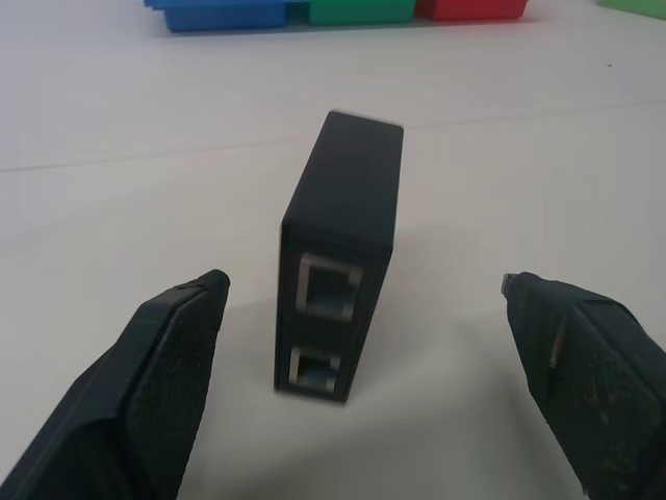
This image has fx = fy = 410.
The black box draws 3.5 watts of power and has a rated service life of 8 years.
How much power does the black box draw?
The black box draws 3.5 watts.
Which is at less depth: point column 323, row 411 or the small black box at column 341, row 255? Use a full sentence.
Checking point column 323, row 411 against the small black box at column 341, row 255, the one with less depth is the small black box at column 341, row 255.
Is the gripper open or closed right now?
It is open.
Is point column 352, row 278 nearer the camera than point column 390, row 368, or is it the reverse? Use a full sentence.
Of point column 352, row 278 and point column 390, row 368, the camera is closer to point column 352, row 278.
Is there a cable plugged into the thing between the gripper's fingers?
No, nothing is plugged into it.
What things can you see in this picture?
Two dark gripper fingers, a black box with two square sockets, a pale surface, and blue, green and red objects at the top.
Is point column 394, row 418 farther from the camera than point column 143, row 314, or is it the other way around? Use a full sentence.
Of point column 394, row 418 and point column 143, row 314, the more remote from the camera is point column 394, row 418.
